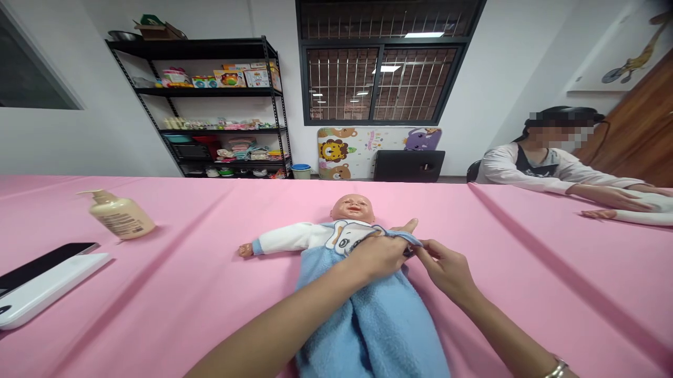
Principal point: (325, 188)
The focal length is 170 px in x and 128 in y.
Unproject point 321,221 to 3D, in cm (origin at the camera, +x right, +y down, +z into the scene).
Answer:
(-1.2, 12.4, 48.1)

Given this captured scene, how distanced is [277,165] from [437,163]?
88.82 inches

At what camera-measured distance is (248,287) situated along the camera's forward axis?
304mm

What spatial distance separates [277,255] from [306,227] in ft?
0.34

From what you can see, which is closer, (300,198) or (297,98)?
(300,198)

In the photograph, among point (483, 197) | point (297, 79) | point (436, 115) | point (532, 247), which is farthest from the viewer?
point (436, 115)

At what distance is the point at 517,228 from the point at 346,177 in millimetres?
1964

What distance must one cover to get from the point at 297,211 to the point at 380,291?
0.35 metres

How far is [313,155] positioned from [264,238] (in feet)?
6.75

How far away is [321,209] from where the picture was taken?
534 millimetres

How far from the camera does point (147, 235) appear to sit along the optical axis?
455mm

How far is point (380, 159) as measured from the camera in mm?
2387

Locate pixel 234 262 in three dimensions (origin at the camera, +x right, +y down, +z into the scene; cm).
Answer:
(-19.6, 21.3, 36.3)

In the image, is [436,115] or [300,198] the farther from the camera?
[436,115]

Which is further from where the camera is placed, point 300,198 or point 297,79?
point 297,79

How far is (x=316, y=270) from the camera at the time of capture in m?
0.28

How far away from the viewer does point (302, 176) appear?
2.30 meters

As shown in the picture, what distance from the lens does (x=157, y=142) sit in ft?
6.94

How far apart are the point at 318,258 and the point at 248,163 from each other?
93.03 inches

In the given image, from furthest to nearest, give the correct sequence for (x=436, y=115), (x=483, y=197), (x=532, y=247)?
(x=436, y=115) → (x=483, y=197) → (x=532, y=247)

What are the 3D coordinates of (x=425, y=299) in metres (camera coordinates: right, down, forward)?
(0.173, 0.255, 0.289)

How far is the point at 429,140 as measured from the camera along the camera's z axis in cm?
226.9

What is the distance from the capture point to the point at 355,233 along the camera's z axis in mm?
307
